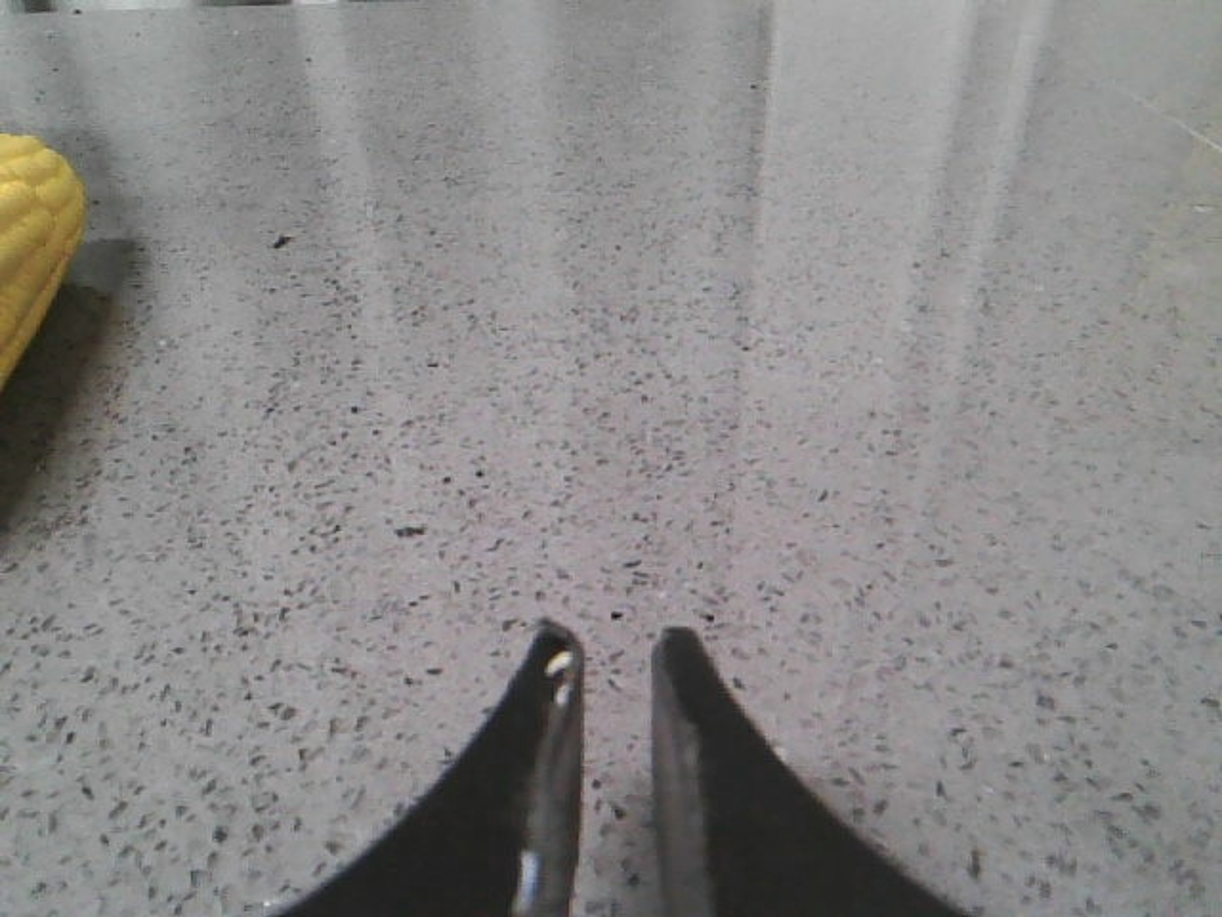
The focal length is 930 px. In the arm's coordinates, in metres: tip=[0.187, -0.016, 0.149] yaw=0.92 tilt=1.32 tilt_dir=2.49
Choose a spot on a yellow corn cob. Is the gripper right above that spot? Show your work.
Yellow corn cob: pixel (41, 186)
Where the gripper would land: (629, 858)
Offset right in the image ~ -0.154 m
Offset up in the image ~ 0.176 m
Image right, in the arm's axes = (cos(yaw), sin(yaw)) = (cos(0.92), sin(0.92)) = (0.606, 0.796)
Image up, in the arm's axes = (-sin(yaw), cos(yaw)) = (-0.796, 0.606)
Move = offset right * image right + offset up * image up = -0.154 * (0.606, 0.796) + 0.176 * (-0.796, 0.606) = (-0.233, -0.016) m
Target = tip + move = (0.187, -0.016) + (-0.233, -0.016) = (-0.046, -0.032) m
Length of the move = sqrt((-0.233)**2 + (-0.016)**2) = 0.234 m
Lined up (within 0.02 m)? 0.234 >= 0.02, so no
